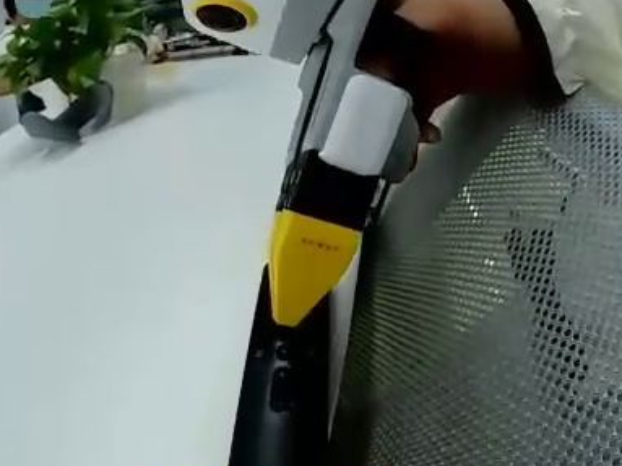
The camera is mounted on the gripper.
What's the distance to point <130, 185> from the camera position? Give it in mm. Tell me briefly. Point <130, 185> has a depth from the camera of 307 mm.
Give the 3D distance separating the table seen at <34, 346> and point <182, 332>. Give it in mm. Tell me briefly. Taking depth into account, the table seen at <34, 346> and point <182, 332> are 99 mm apart.
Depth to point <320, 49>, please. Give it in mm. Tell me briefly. In this image, the depth of point <320, 49> is roughly 141 mm.
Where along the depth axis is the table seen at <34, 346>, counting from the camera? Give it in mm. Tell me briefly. From the viewpoint of this photo, the table seen at <34, 346> is 148 mm away.
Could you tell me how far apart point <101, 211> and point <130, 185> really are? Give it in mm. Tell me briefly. The distance separating point <101, 211> and point <130, 185> is roughly 48 mm.
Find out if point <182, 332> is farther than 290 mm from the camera Nope
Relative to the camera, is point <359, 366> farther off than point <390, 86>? Yep
